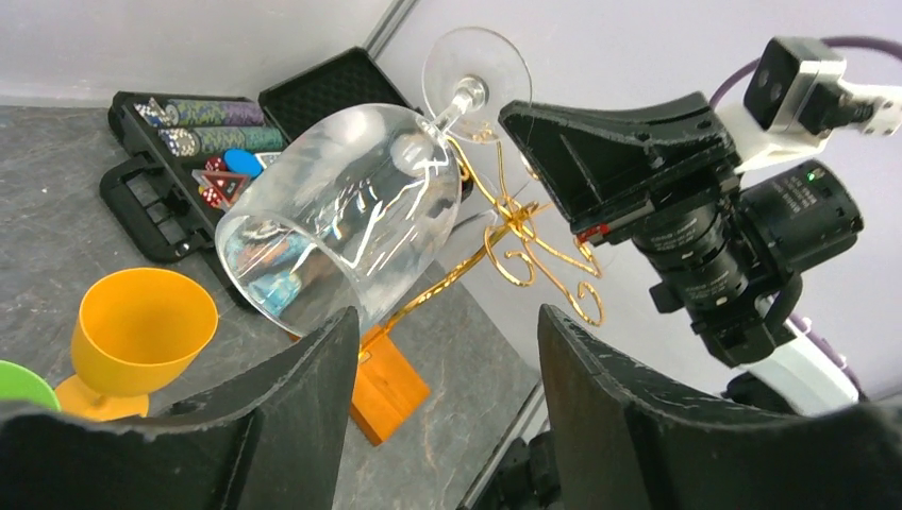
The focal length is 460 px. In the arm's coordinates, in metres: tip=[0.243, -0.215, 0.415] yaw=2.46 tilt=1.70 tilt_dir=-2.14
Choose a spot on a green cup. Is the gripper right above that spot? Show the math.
Green cup: at (23, 387)
Going straight down, the gripper lands: below the image
Error right in the image ≈ -0.127 m
Error up in the image ≈ 0.052 m
Image right, in the arm's axes = (cos(yaw), sin(yaw)) = (cos(2.46), sin(2.46)) = (-0.777, 0.630)
Image up, in the arm's axes = (-sin(yaw), cos(yaw)) = (-0.630, -0.777)
Move = error right · image right + error up · image up = -0.127 · (-0.777, 0.630) + 0.052 · (-0.630, -0.777) = (0.066, -0.120) m
New position = tip + move = (0.243, -0.215) + (0.066, -0.120) = (0.309, -0.335) m
Distance to move = √(0.066² + (-0.120)²) = 0.137 m
Lined up (within 0.02 m)? 0.137 ≥ 0.02, so no
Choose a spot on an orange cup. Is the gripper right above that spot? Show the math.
Orange cup: at (148, 318)
Going straight down, the gripper lands: below the image
Error right in the image ≈ -0.097 m
Error up in the image ≈ 0.149 m
Image right, in the arm's axes = (cos(yaw), sin(yaw)) = (cos(2.46), sin(2.46)) = (-0.777, 0.630)
Image up, in the arm's axes = (-sin(yaw), cos(yaw)) = (-0.630, -0.777)
Move = error right · image right + error up · image up = -0.097 · (-0.777, 0.630) + 0.149 · (-0.630, -0.777) = (-0.019, -0.177) m
New position = tip + move = (0.243, -0.215) + (-0.019, -0.177) = (0.224, -0.392) m
Distance to move = √((-0.019)² + (-0.177)²) = 0.178 m
Lined up (within 0.02 m)? 0.178 ≥ 0.02, so no
